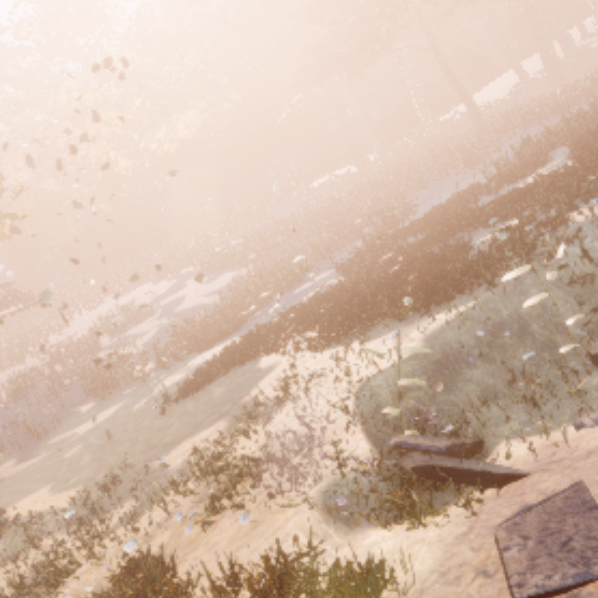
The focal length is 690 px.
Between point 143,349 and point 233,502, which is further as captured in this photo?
point 143,349

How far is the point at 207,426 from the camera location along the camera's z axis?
57.6 feet

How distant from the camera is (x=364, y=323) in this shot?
15.6 metres

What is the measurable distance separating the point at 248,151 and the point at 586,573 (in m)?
58.6

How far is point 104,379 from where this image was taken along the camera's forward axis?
32.3m

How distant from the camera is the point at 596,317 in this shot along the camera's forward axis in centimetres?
1179

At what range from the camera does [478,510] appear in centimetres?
855

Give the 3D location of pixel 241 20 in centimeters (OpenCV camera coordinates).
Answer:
(-499, -2308, 5722)

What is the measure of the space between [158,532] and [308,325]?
9269 mm

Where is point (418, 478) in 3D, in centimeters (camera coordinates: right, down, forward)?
(165, 258, 1000)

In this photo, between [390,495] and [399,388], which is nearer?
[390,495]

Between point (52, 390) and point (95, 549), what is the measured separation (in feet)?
79.6

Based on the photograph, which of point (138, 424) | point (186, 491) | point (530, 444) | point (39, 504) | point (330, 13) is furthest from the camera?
point (330, 13)

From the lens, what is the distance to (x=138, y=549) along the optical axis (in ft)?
39.8

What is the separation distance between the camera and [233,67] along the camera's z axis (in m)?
76.0

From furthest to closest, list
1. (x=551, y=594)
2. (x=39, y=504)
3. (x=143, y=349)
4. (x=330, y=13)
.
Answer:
(x=330, y=13), (x=143, y=349), (x=39, y=504), (x=551, y=594)

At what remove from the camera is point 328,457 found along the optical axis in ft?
35.1

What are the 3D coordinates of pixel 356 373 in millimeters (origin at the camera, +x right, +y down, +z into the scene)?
(1039, 1455, 13481)

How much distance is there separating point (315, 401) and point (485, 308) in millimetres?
3614

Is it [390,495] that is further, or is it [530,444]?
[390,495]

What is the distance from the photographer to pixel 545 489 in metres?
8.26

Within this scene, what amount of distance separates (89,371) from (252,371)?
1576 cm

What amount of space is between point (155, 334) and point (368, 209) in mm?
15506
